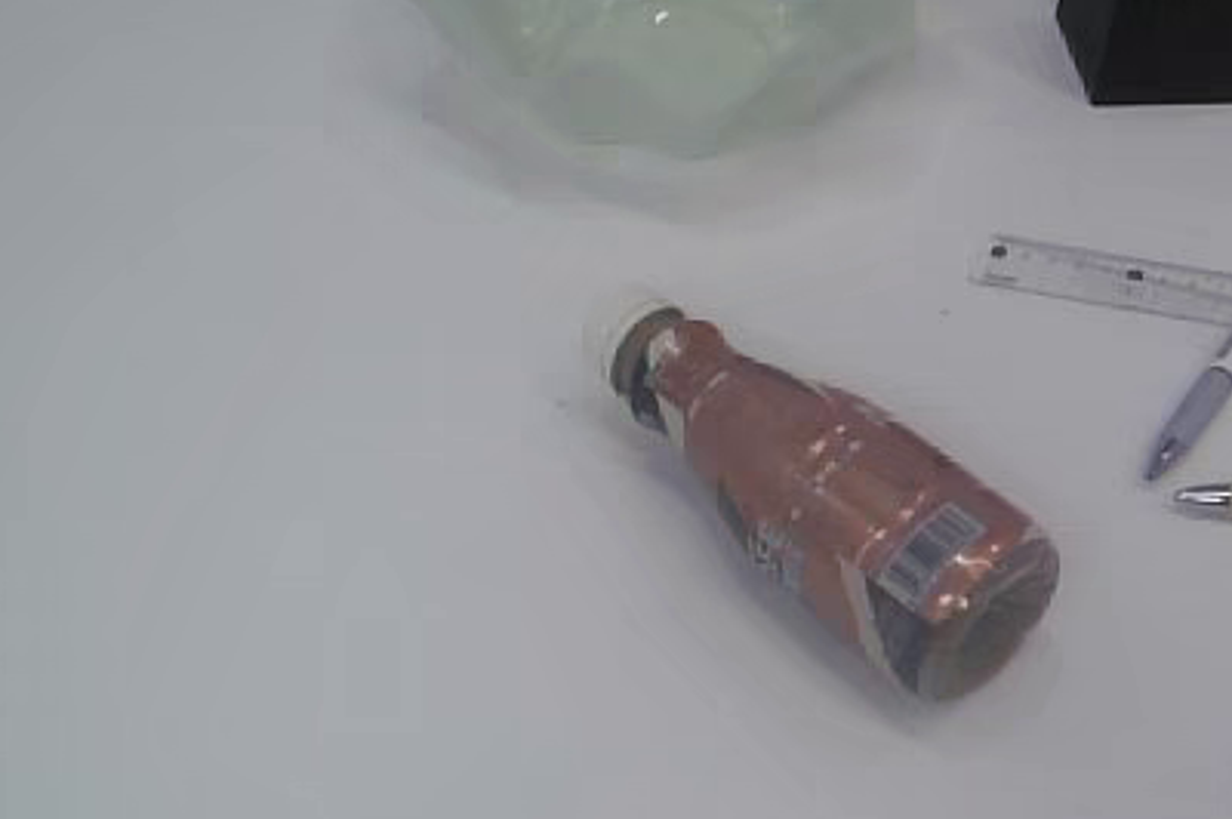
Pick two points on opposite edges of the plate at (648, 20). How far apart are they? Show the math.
True size ≈ 18.7 cm
Opposite edges: (448, 44), (907, 44)
Size in pixels = 907 - 448 = 459 px
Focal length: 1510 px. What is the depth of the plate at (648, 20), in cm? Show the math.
Depth = focal length × true size / size in pixels = 1510 × 18.7 / 459 = 61.5 cm
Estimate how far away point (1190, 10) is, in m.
0.59
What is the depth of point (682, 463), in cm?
48.7
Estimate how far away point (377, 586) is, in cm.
45.3
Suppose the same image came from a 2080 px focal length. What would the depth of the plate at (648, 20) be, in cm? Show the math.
Depth = focal length × true size / size in pixels = 2080 × 18.7 / 459 = 84.7 cm
